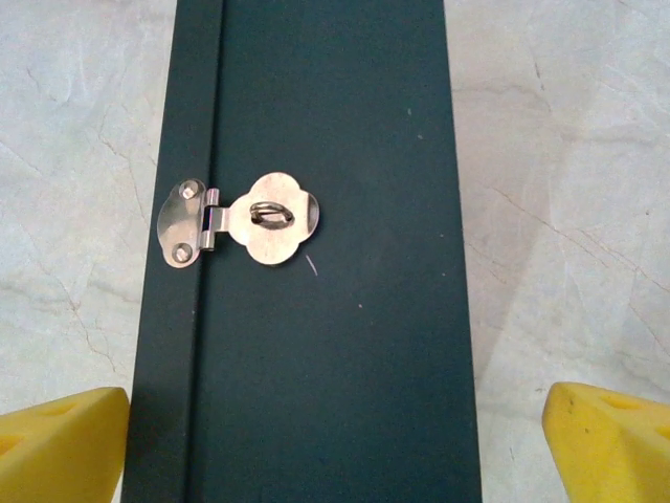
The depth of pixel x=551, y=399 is 9.1 centimetres.
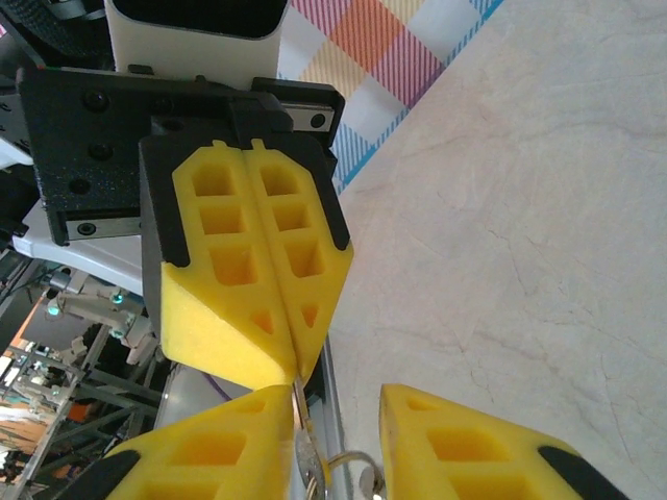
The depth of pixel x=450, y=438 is 7.1 centimetres.
